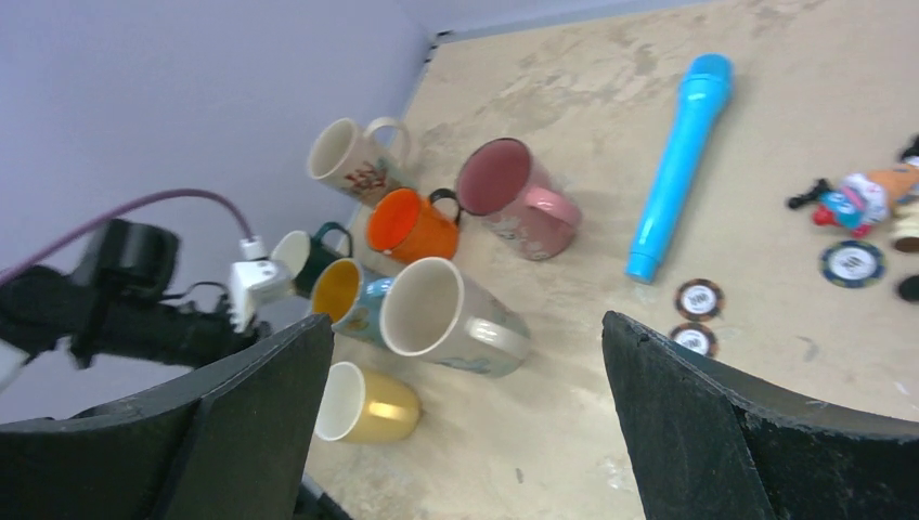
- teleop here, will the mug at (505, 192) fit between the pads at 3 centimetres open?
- no
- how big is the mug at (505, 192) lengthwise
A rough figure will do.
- It's 14 centimetres long.
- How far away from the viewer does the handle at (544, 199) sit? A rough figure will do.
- I'd say 42 centimetres.
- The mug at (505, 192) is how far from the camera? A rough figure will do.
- It's 45 centimetres away.
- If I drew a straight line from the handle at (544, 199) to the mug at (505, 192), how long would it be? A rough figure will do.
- Approximately 5 centimetres.
